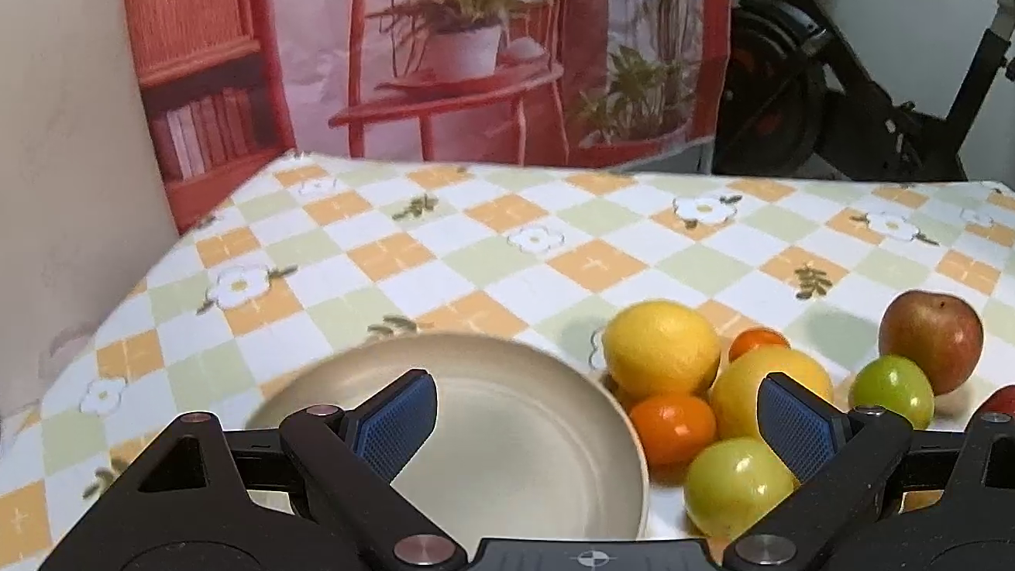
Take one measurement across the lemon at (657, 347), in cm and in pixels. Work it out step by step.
Real size ≈ 6.0 cm
Edges: (603, 353), (718, 342)
Apparent size = √((718 - 603)² + (353 - 342)²) = 116 px
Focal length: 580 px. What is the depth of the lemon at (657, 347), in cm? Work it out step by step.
Depth = focal length · real size / apparent size = 580 · 6.0 / 116 = 30.0 cm
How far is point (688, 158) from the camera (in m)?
1.458
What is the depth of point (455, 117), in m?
0.976
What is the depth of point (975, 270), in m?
0.431
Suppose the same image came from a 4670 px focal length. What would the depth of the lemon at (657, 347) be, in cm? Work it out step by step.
Depth = focal length · real size / apparent size = 4670 · 6.0 / 116 = 241.6 cm
